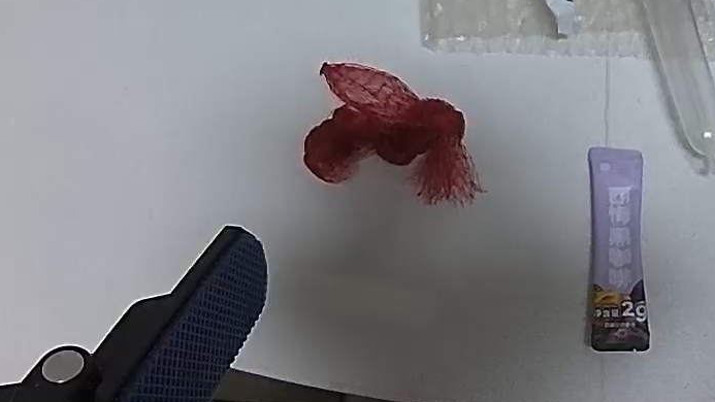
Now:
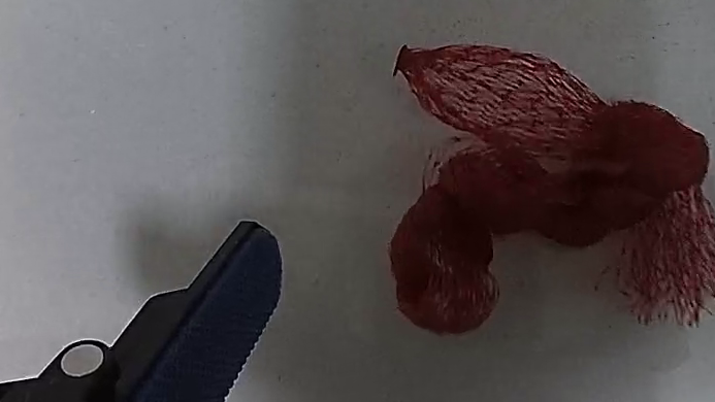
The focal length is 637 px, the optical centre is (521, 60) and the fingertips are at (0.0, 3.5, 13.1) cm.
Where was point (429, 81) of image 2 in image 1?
[335, 79]
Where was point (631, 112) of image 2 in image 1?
[431, 102]
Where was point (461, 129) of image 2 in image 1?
[348, 103]
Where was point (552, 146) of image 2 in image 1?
[387, 111]
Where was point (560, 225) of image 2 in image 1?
[390, 152]
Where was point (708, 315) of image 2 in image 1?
[458, 202]
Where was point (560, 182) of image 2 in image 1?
[390, 127]
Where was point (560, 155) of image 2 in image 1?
[393, 119]
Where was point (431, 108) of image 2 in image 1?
[334, 91]
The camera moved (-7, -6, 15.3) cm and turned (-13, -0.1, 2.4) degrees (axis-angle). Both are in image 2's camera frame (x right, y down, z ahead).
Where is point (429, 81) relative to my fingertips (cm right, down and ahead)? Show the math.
Same point in image 1: (335, 79)
Lens distortion: small
With the camera's turn undone = (335, 79) rotated by (13, 0.1, -2.4) degrees = (331, -59)
Shift in y = -59 - 81 = -140 px
Pixels from centre = -59 - 60 = -119 px
Depth = (focal length * move down - pixels from centre * move ahead) / shift = (637 * (-6) - (-119) * 15.3) / (-140) = (-3822 - (-1820.7)) / (-140) = -2001.3 / (-140) = 14.3 cm
Right of the camera = (x - centre x) * depth / focal length = (429 - 521) * 14.3 / 637 = -2.1 cm
Down from the camera = (y - centre y) * depth / focal length = (81 - 60) * 14.3 / 637 = 0.5 cm
From the fingertips = (right, down, depth) - fingertips = (-2.1, 0.5, 14.3) - (0.0, 3.5, 13.1) = (-2.1, -3.0, 1.2) cm
Would the fingertips close on that exact spot? no
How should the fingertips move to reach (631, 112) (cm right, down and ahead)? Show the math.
Same point in image 1: (431, 102)
Lens distortion: small
With the camera's turn undone = (431, 102) rotated by (13, 0.1, -2.4) degrees = (430, -40)
Shift in x = 430 - 631 = -201 px
Pixels from centre = 430 - 521 = -91 px
Depth = (focal length * move right - pixels from centre * move ahead) / shift = (637 * (-7) - (-91) * 15.3) / (-201) = (-4459 - (-1392.3)) / (-201) = -3066.7 / (-201) = 15.3 cm
Right of the camera = (x - centre x) * depth / focal length = (631 - 521) * 15.3 / 637 = 2.6 cm
Down from the camera = (y - centre y) * depth / focal length = (112 - 60) * 15.3 / 637 = 1.2 cm
From the fingertips = (right, down, depth) - fingertips = (2.6, 1.2, 15.3) - (0.0, 3.5, 13.1) = (2.6, -2.3, 2.2) cm
Would the fingertips close on that exact spot? no
